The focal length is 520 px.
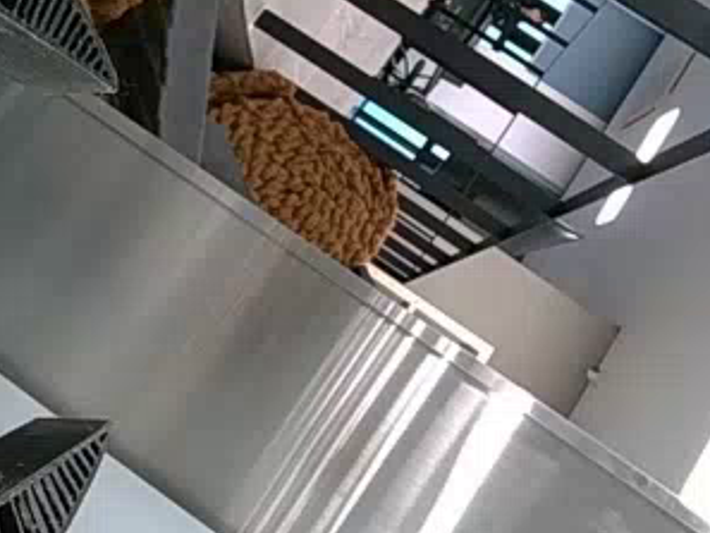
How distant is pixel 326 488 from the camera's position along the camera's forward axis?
553 millimetres

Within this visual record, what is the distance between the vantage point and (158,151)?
571mm

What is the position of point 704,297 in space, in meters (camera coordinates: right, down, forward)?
(1.955, 0.173, 3.071)

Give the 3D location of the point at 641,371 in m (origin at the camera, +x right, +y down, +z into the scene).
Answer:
(1.663, 0.613, 3.163)

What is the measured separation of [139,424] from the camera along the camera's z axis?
54.9 cm

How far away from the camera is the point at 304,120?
3.731 ft

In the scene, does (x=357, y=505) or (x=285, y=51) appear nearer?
(x=357, y=505)

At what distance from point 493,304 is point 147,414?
3.084 meters

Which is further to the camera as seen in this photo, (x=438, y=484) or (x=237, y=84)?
(x=237, y=84)

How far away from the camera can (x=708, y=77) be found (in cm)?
389.9

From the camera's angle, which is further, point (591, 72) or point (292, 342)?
point (591, 72)

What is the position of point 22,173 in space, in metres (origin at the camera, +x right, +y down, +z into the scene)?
(-0.387, -0.109, 0.566)

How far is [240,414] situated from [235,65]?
81.8 centimetres

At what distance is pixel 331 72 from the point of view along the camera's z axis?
932 millimetres

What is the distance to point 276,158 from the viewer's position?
3.685 feet

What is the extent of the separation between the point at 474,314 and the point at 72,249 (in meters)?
3.055

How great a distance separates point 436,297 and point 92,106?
9.558 feet

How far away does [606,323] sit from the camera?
3.547 metres

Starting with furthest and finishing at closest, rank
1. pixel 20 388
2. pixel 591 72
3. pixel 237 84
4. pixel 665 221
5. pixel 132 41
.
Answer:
pixel 591 72
pixel 665 221
pixel 237 84
pixel 132 41
pixel 20 388

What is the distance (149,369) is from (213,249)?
0.491 feet

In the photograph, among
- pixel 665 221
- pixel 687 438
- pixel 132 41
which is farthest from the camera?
pixel 665 221

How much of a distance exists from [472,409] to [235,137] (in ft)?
2.558

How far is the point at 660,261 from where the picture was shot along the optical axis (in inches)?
138.81
